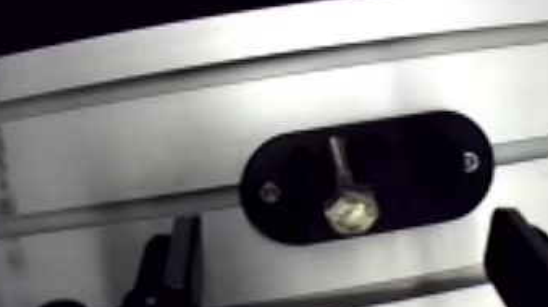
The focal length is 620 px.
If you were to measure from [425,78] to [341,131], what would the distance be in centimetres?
4.4

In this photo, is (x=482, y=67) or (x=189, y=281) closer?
(x=189, y=281)

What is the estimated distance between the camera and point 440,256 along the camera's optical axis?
25.3cm

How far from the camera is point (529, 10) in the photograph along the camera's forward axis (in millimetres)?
254

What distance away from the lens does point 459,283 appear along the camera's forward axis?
0.258 meters

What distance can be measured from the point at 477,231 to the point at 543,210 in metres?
0.033

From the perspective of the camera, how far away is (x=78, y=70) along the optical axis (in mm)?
250

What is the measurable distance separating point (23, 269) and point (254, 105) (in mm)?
122

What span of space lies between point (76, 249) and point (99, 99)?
0.212ft

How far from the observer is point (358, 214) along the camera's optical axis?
7.98 inches

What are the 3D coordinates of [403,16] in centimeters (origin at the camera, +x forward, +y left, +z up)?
(25.3, -5.5, 5.7)

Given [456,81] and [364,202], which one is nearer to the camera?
[364,202]

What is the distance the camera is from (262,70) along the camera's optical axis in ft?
0.847

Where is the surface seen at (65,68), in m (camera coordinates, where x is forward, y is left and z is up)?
(0.250, 0.088, 0.036)

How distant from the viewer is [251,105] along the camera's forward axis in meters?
0.252

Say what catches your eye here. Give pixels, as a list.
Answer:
- black oval holder (366,178)

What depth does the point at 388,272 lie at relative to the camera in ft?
0.830

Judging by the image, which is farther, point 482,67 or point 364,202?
point 482,67
